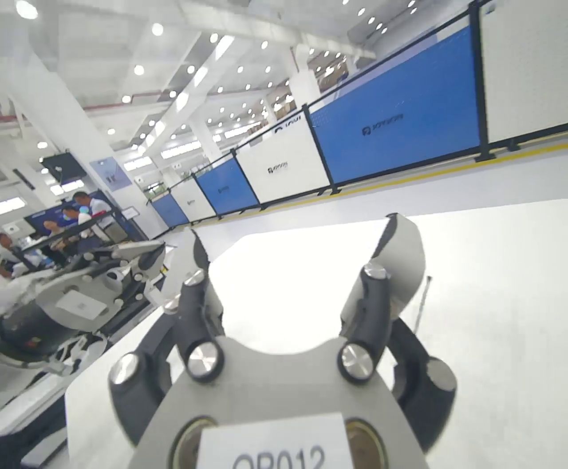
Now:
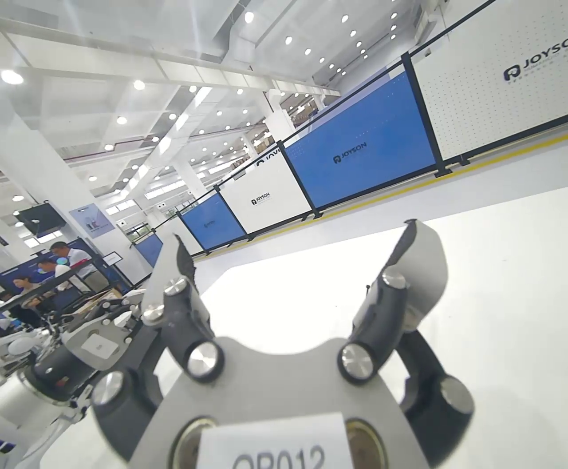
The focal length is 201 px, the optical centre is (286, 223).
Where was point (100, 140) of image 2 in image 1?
[118, 90]
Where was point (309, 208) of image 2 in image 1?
[327, 182]
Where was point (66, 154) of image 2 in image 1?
[84, 102]
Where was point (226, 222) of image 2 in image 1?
[239, 189]
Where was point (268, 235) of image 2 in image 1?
[282, 206]
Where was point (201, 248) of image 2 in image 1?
[214, 213]
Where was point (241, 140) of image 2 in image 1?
[260, 102]
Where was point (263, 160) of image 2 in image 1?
[282, 127]
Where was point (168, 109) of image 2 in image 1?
[187, 60]
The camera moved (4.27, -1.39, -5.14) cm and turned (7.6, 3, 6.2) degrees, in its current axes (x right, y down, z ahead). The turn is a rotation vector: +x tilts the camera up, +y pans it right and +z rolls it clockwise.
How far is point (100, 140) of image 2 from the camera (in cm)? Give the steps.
Match in image 1: (118, 90)
Lens distortion: small
With the camera's turn undone = (118, 90) rotated by (-7.6, -3, -6.2) degrees = (100, 139)
Parallax in y = 139 - 140 = -1 px, too small to triangulate
Estimated depth ≈ 611.5 cm
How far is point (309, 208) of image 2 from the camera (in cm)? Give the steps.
Match in image 1: (327, 182)
Lens distortion: small
With the camera's turn undone = (327, 182) rotated by (-7.6, -3, -6.2) degrees = (312, 206)
Parallax in x = 312 - 309 = 3 px, too small to triangulate
Estimated depth ≈ 276.5 cm
